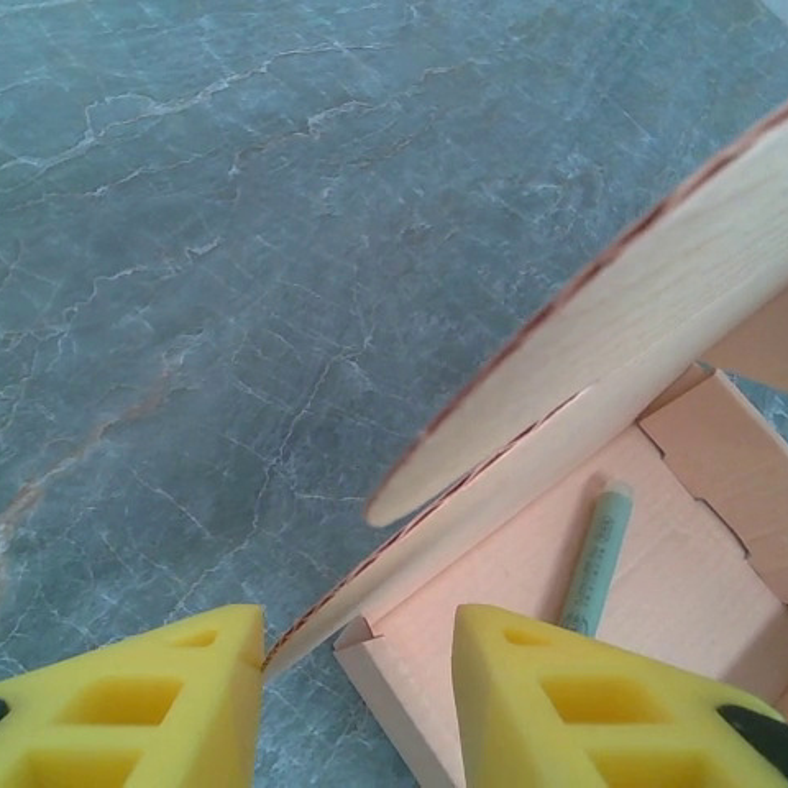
Would the paper box at column 747, row 583 require a move to the left to line up with the stationary gripper?
a) Yes
b) No
a)
Which direction, right or left, would a robot push the grey-green pen at column 586, row 591 to get it to the paper box at column 747, row 583?
a) left
b) right
b)
would the gripper's fingertips end up short of the paper box at column 747, row 583 after going 0.16 metres forward?
a) No
b) Yes
a)
With a forward move of 0.12 metres, do the fingertips end up beyond where they'd be level with the grey-green pen at column 586, row 591?
a) No
b) Yes
b)
